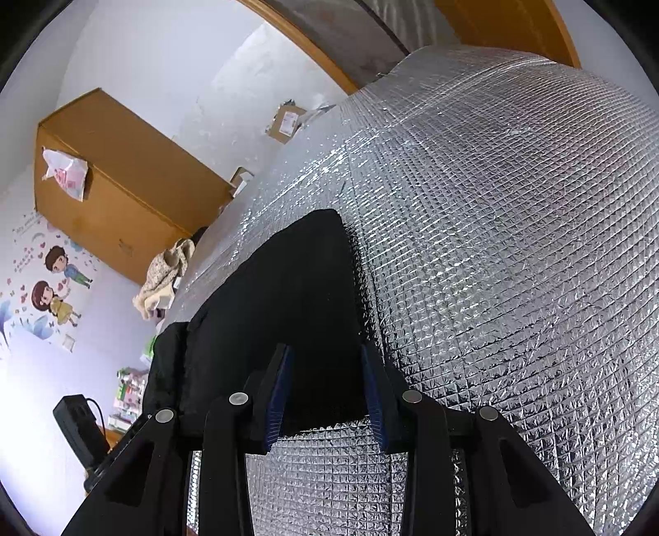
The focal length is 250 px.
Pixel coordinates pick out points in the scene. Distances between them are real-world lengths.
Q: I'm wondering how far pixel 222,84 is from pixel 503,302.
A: About 156.2 cm.
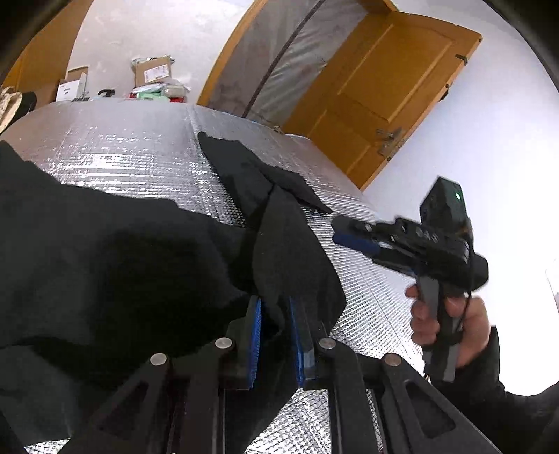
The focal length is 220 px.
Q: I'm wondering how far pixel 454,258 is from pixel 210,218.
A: About 22.6 cm.
